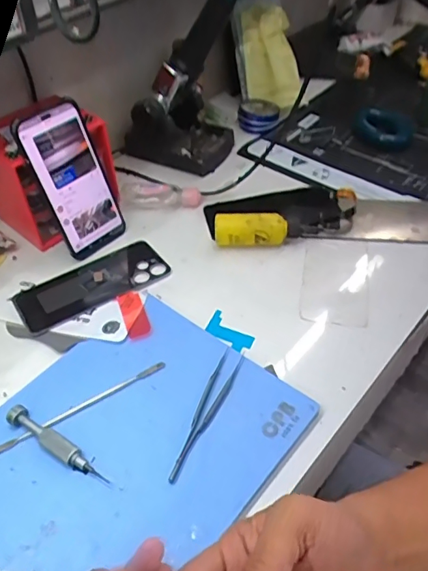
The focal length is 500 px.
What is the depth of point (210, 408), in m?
0.425
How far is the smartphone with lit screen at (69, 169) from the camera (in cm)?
55.1
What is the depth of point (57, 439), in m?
0.401
